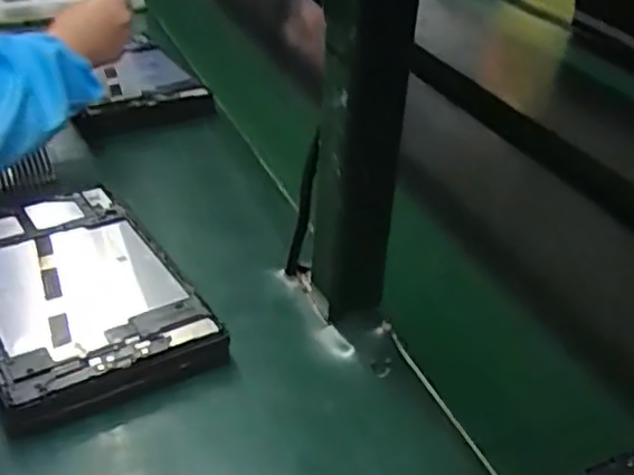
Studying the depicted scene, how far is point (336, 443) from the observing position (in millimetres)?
471

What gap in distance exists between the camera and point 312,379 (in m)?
0.514

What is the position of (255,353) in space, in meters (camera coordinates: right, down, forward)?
(-0.044, 0.084, 0.529)

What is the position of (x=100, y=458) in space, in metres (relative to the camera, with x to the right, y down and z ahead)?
(-0.131, 0.134, 0.439)

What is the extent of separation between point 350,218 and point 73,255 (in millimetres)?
223

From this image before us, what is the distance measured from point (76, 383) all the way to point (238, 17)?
1.205 m

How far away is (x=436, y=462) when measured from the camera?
0.451 meters

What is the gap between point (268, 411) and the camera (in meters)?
0.485

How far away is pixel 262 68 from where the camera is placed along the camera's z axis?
4.222 feet

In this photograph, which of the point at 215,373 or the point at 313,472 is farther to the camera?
the point at 215,373

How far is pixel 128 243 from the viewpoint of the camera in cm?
59.5

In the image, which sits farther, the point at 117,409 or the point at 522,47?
the point at 522,47

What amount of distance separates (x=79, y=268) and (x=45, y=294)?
0.118 feet

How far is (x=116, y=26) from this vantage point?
2.708 feet

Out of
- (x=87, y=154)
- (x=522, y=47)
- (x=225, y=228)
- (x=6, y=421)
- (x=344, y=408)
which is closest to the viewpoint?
(x=6, y=421)

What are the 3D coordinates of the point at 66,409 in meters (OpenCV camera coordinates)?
(-0.157, 0.108, 0.456)

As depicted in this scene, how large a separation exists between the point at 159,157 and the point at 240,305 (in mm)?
279

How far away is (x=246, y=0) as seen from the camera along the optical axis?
1466 mm

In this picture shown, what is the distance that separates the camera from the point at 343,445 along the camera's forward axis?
470 millimetres

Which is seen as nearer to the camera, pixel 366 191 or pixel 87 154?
pixel 366 191

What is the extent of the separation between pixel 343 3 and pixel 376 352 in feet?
0.789

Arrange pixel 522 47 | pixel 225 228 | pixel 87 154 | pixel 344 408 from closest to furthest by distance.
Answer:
pixel 344 408 < pixel 225 228 < pixel 87 154 < pixel 522 47

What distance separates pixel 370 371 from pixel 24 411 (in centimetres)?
23.1
